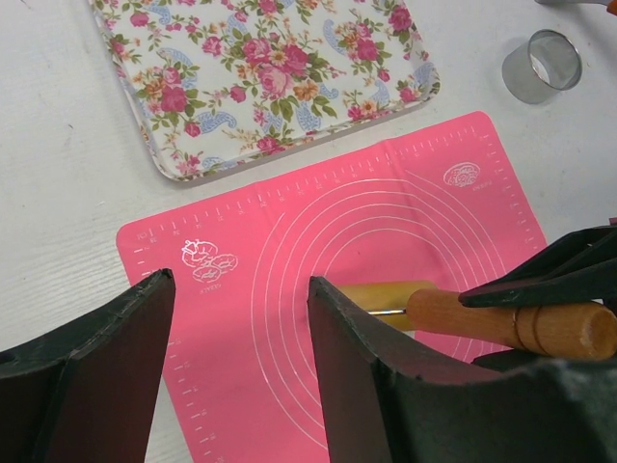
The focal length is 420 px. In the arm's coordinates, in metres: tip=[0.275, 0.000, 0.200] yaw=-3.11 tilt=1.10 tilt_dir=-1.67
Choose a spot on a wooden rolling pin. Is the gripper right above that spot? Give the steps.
Wooden rolling pin: pixel (569, 330)
Where the gripper would land: (187, 303)
Gap right in the image ≈ 0.144 m
Gap up in the image ≈ -0.016 m
Image right, in the arm's axes = (cos(yaw), sin(yaw)) = (cos(-3.11), sin(-3.11)) = (-1.000, -0.032)
Image up, in the arm's axes = (-sin(yaw), cos(yaw)) = (0.032, -1.000)
Move = gap right × image right + gap up × image up = 0.144 × (-1.000, -0.032) + (-0.016) × (0.032, -1.000) = (-0.145, 0.011) m
Target = tip + move = (0.275, 0.000) + (-0.145, 0.011) = (0.130, 0.011) m
Distance to move = √((-0.145)² + 0.011²) = 0.145 m
Lined up (within 0.02 m)? 0.145 ≥ 0.02, so no
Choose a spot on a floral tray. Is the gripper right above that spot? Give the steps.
Floral tray: pixel (254, 74)
Where the gripper would land: (187, 303)
Gap right in the image ≈ 0.051 m
Gap up in the image ≈ 0.208 m
Image right, in the arm's axes = (cos(yaw), sin(yaw)) = (cos(-3.11), sin(-3.11)) = (-1.000, -0.032)
Image up, in the arm's axes = (-sin(yaw), cos(yaw)) = (0.032, -1.000)
Move = gap right × image right + gap up × image up = 0.051 × (-1.000, -0.032) + 0.208 × (0.032, -1.000) = (-0.044, -0.210) m
Target = tip + move = (0.275, 0.000) + (-0.044, -0.210) = (0.231, -0.210) m
Distance to move = √((-0.044)² + (-0.210)²) = 0.215 m
Lined up (within 0.02 m)? 0.215 ≥ 0.02, so no
